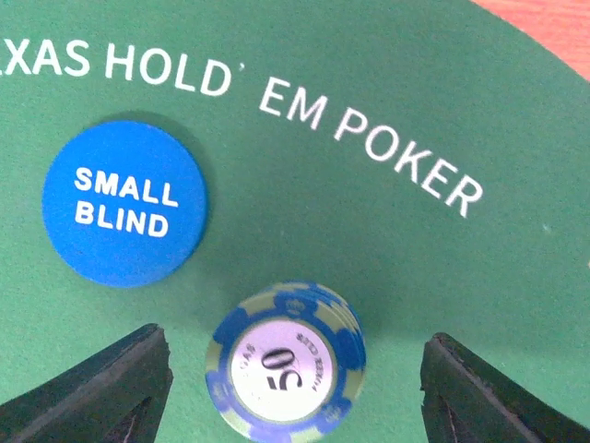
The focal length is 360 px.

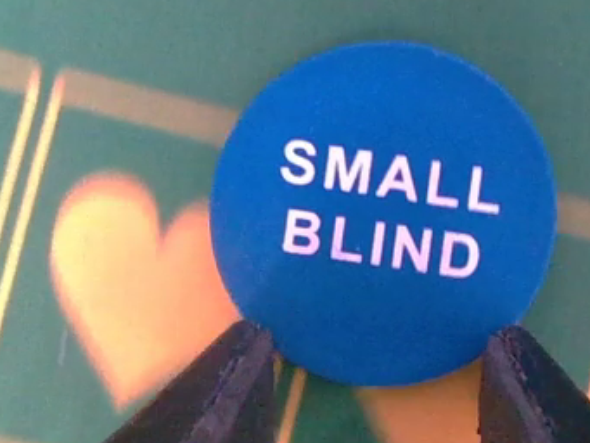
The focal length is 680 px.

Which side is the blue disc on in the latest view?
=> right
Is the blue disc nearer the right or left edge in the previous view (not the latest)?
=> left
